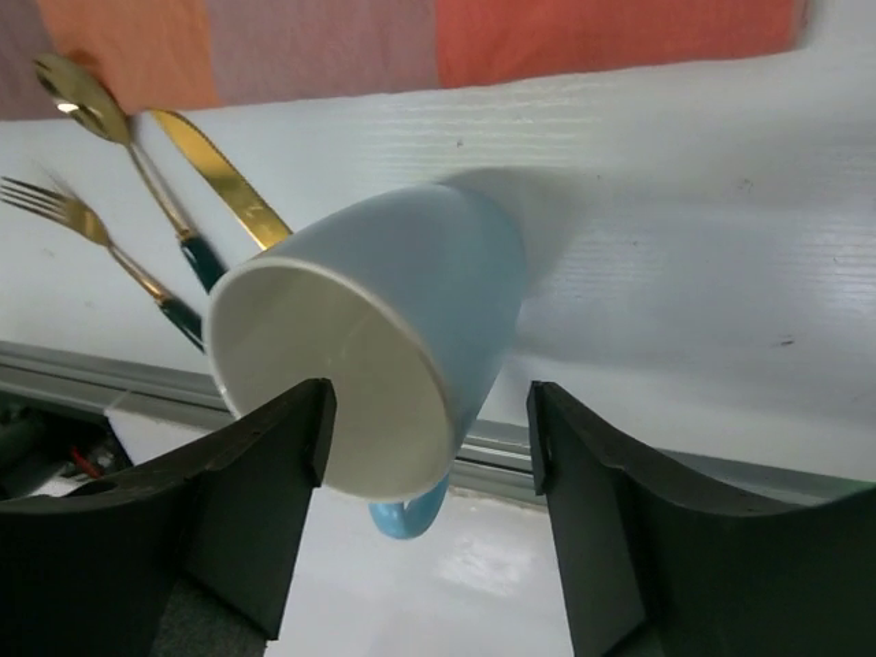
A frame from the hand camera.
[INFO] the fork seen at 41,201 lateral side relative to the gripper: Left.
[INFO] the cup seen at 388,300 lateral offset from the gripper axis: Left 0.8 centimeters.
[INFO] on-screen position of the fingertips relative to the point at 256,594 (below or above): Above.
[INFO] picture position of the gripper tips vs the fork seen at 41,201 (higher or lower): Lower.
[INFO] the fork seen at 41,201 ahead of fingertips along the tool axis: 18.2 centimeters.
